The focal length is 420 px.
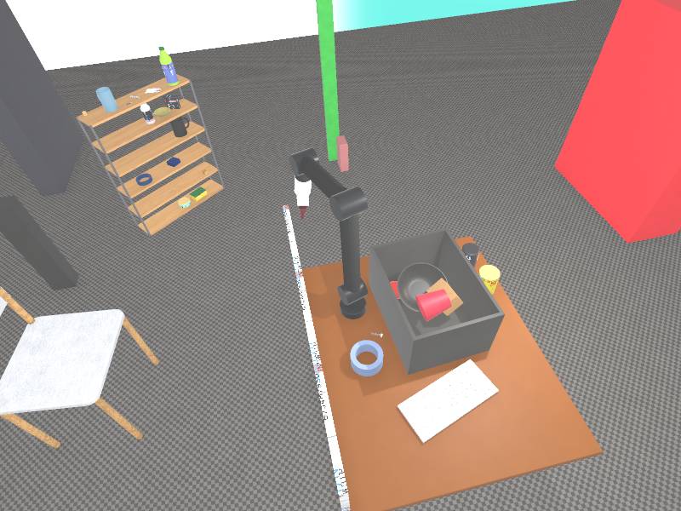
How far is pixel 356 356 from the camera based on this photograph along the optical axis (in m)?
1.430

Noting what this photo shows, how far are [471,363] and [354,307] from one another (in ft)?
1.444

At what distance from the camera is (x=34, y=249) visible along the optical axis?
2.311m

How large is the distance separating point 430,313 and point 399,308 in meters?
0.095

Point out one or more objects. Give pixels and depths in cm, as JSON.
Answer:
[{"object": "bowl", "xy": [417, 282], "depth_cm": 156.7}, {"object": "cup", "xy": [433, 303], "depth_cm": 129.2}, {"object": "can", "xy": [489, 276], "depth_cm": 151.2}]

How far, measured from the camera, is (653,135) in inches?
90.46

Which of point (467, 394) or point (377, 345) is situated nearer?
point (467, 394)

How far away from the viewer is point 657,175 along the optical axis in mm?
2319

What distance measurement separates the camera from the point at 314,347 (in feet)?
3.567

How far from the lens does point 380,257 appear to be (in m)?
1.529

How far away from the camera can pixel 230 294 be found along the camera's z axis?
8.155 ft

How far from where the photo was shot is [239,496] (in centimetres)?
176.3

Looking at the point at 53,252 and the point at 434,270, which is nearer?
the point at 434,270

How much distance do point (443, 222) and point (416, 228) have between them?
0.190 meters

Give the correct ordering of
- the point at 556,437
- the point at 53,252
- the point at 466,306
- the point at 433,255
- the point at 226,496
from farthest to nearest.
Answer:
1. the point at 53,252
2. the point at 226,496
3. the point at 433,255
4. the point at 466,306
5. the point at 556,437

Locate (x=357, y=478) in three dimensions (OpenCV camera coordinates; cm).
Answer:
(5.0, 63.4, 118.7)

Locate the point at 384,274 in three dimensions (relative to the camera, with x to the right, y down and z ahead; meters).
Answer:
(0.147, 0.064, 1.398)

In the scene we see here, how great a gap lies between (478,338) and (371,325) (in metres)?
0.378
